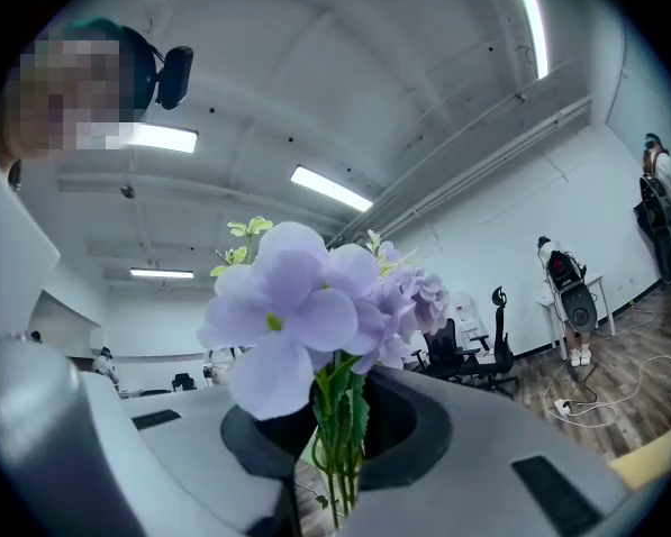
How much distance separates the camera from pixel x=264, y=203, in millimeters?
3082 millimeters
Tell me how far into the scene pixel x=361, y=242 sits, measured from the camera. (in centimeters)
388.3 centimeters
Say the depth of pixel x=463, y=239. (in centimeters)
278.5 centimeters
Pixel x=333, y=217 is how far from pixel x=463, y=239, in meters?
2.881 meters
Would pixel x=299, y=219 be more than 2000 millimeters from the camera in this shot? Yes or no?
yes
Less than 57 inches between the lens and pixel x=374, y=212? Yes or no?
no
